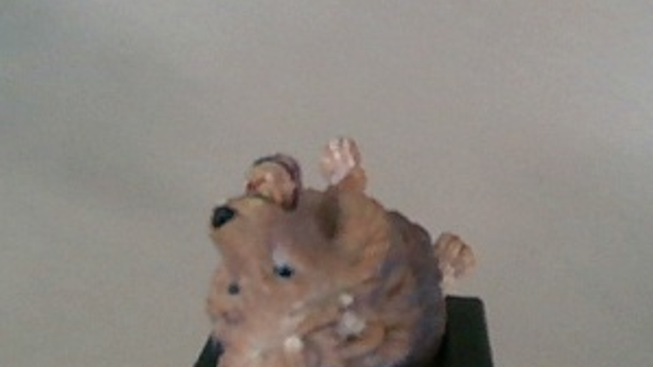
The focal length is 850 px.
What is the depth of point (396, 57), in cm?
42.1
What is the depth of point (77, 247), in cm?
42.8
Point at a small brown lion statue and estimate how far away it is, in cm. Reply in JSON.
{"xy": [324, 306], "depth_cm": 11.2}
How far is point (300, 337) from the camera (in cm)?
11.0
